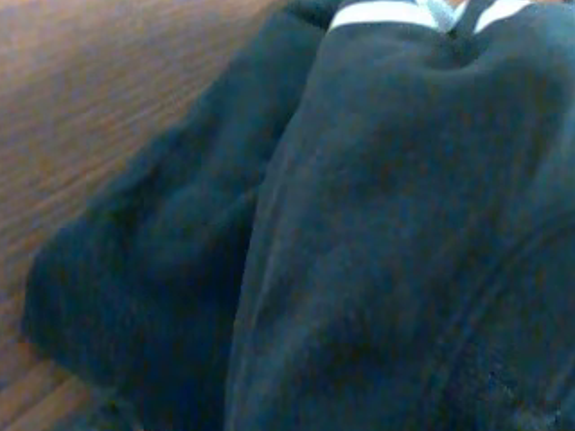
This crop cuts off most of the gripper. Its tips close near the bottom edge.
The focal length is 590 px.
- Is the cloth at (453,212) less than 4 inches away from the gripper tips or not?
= Yep
